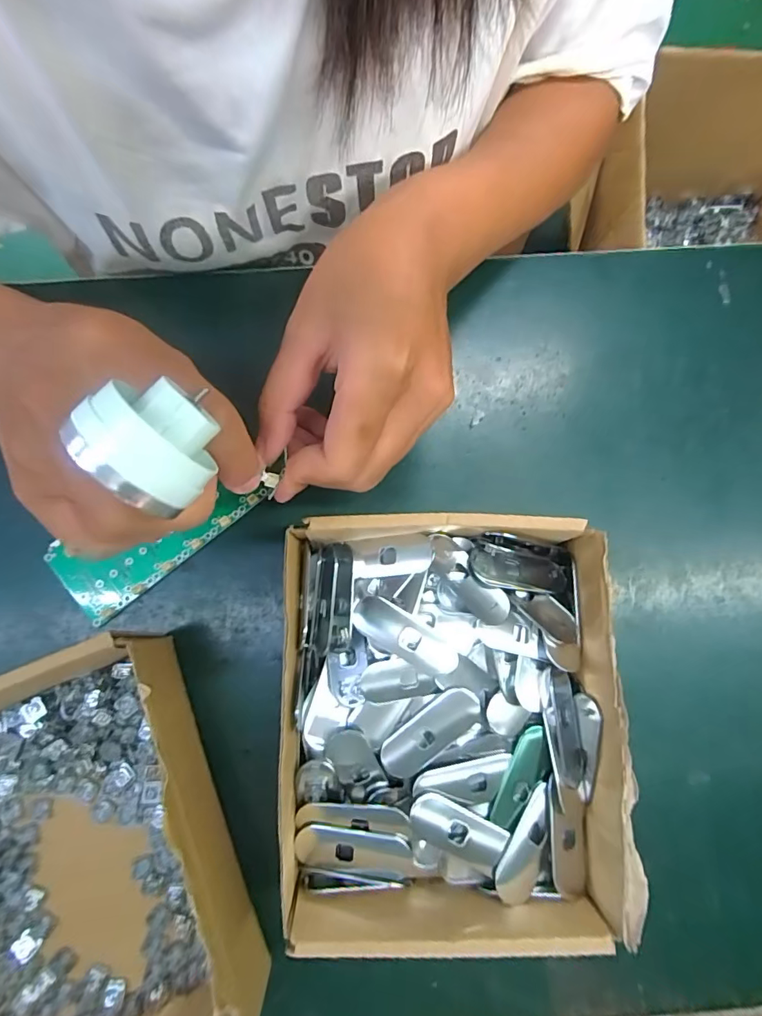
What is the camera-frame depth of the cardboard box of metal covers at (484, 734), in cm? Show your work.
Edge pixels: (462, 514), (462, 958)
Actual size across the view: about 20.3 cm
Size in the image = 958 - 514 = 444 px
Focal length: about 470 px
Distance from the camera = focal length * actual size / size in the image = 470 * 20.3 / 444 = 21.5 cm
